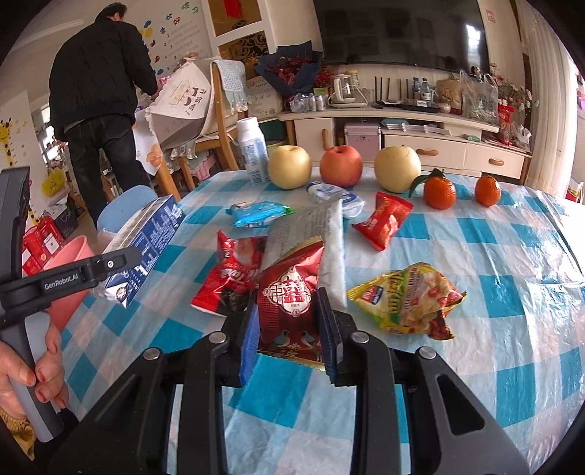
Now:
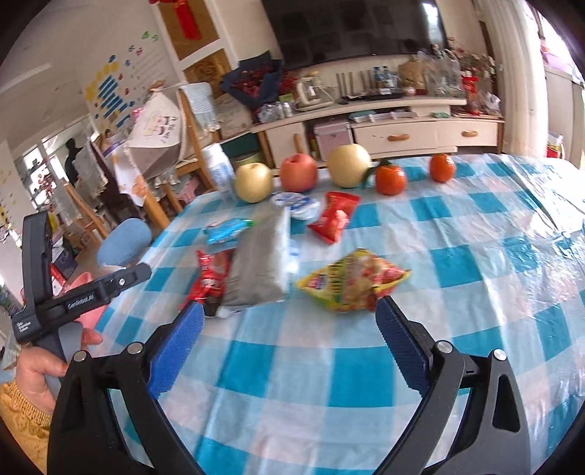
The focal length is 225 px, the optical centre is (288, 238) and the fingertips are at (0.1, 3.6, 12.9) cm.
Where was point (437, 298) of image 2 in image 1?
[485, 328]
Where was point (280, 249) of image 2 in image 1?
[335, 249]
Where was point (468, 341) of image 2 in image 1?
[509, 375]
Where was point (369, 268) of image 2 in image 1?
[435, 287]
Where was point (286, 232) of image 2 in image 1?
[340, 229]
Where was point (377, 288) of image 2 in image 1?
[442, 312]
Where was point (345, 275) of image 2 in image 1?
[405, 291]
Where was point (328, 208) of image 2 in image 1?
[378, 210]
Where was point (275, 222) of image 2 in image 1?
[328, 215]
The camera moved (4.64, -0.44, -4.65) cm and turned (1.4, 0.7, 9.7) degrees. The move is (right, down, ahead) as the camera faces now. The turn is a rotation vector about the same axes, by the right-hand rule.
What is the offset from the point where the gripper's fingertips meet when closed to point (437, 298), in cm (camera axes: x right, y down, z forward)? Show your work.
Same point in image 1: (485, 328)
Lens distortion: too large to triangulate
Depth by eye ≈ 18.3 cm
Right of the camera ≈ 14.8 cm
Down from the camera ≈ 6.0 cm
Offset = (right, down, depth) - fingertips = (14.8, 6.0, 18.3) - (0.1, 3.6, 12.9) = (14.7, 2.4, 5.4) cm
Would the fingertips close on that exact spot? no
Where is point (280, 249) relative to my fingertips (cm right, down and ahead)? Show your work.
Same point in image 1: (335, 249)
Lens distortion: small
Without the rotation = (335, 249) rotated by (-1.4, -0.7, -9.7) degrees = (334, 247)
Parallax in x = 334 - 280 = 54 px
Pixels from centre = 334 - 288 = 46 px
Depth = (focal length × move right - pixels from centre × move ahead) / parallax = (225 × 4.64 - 46 × (-4.65)) / 54 = (1044 - (-213.9)) / 54 = 1257.9 / 54 = 23.3 cm
Right of the camera = (x - centre x) × depth / focal length = (280 - 288) × 23.3 / 225 = -0.8 cm
Down from the camera = (y - centre y) × depth / focal length = (249 - 238) × 23.3 / 225 = 1.1 cm
Offset = (right, down, depth) - fingertips = (-0.8, 1.1, 23.3) - (0.1, 3.6, 12.9) = (-0.9, -2.5, 10.4) cm
Would the fingertips close on that exact spot? no
